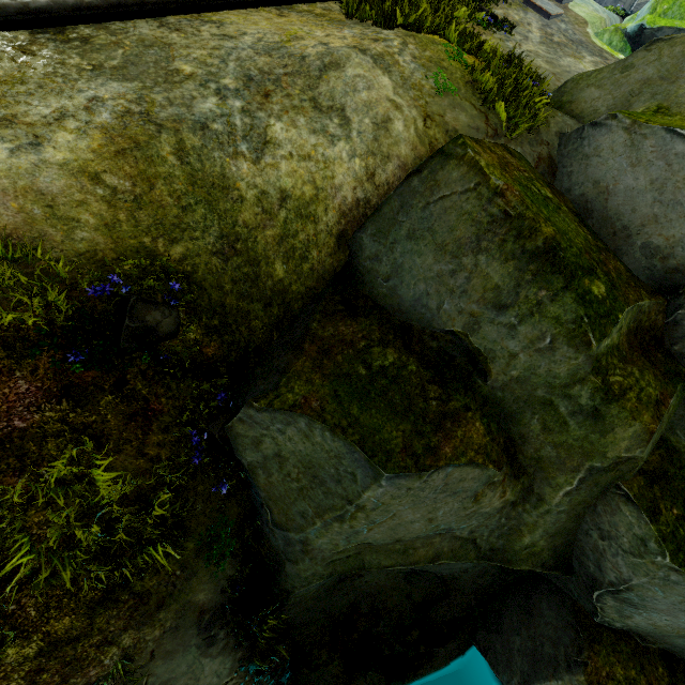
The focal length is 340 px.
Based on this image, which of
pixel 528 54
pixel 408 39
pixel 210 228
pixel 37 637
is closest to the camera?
pixel 37 637

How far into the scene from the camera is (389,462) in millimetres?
3551

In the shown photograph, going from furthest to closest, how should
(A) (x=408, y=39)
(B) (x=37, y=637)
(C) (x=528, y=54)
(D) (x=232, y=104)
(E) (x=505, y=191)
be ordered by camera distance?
(C) (x=528, y=54) → (A) (x=408, y=39) → (D) (x=232, y=104) → (E) (x=505, y=191) → (B) (x=37, y=637)

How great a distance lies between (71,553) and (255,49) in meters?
6.65

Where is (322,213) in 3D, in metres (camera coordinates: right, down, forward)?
(-0.28, -1.84, 4.88)

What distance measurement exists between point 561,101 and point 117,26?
7.85 metres

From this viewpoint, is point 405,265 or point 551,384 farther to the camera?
point 405,265

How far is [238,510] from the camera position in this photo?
15.9 feet

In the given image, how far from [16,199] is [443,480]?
207 inches

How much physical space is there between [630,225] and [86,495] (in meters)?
7.21

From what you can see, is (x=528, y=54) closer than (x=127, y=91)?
No

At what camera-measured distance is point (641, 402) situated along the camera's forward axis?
3758mm

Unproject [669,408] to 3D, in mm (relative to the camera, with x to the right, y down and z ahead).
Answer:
(3800, 765, 3980)

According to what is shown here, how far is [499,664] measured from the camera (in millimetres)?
6367

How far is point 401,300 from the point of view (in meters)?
4.64

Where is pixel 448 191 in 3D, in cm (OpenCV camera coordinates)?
(125, -178, 403)

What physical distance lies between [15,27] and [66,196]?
3.16 m

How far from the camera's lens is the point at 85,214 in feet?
11.9

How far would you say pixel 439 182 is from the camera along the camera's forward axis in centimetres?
408

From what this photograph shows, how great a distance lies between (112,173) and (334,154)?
2.75m

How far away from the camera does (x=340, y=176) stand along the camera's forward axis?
4.86 m

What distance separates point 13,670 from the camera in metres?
2.75
